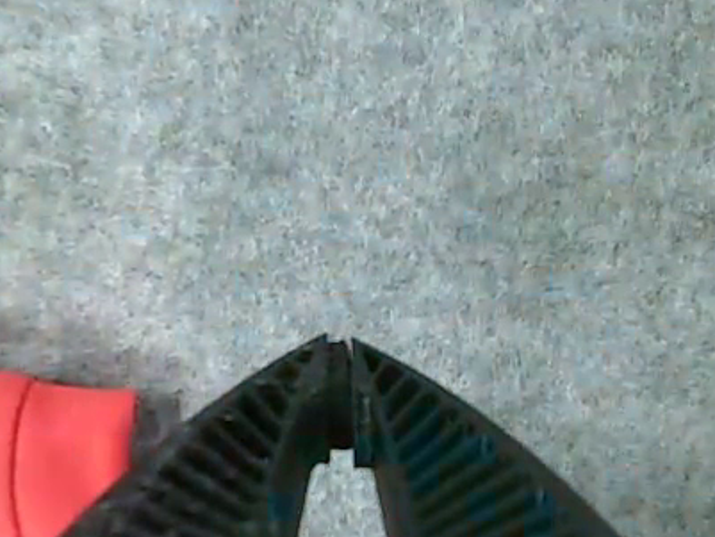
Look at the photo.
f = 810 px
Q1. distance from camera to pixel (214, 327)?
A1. approximately 167 mm

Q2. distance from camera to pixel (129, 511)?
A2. approximately 94 mm

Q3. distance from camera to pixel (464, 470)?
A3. approximately 101 mm

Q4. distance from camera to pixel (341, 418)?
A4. approximately 128 mm

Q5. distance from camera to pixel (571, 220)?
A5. approximately 165 mm

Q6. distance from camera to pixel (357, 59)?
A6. approximately 159 mm

